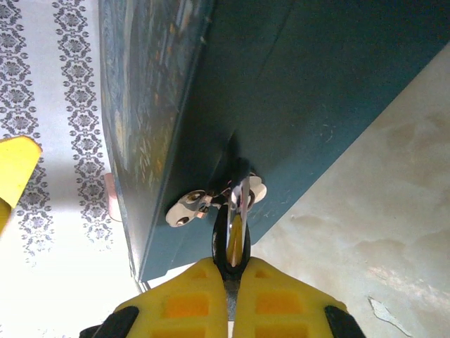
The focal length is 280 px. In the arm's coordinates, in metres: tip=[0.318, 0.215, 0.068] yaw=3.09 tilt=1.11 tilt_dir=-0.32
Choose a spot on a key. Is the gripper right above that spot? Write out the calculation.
Key: at (240, 193)
Where the gripper would land: (342, 241)
Gap right in the picture ~ 0.008 m, ignoring height (the point only appears left of the landing spot because of the viewpoint)
Gap up in the picture ~ 0.031 m
Picture right, in the arm's axes = (cos(yaw), sin(yaw)) = (cos(3.09), sin(3.09)) = (-0.999, 0.052)
Picture up, in the arm's axes = (-sin(yaw), cos(yaw)) = (-0.052, -0.999)
Move = gap right * picture right + gap up * picture up = 0.008 * (-0.999, 0.052) + 0.031 * (-0.052, -0.999) = (-0.010, -0.031) m
Goal = tip + move = (0.318, 0.215) + (-0.010, -0.031) = (0.308, 0.184) m
Length of the move = sqrt((-0.010)**2 + (-0.031)**2) = 0.033 m
Lined up (within 0.02 m)? 0.033 >= 0.02, so no
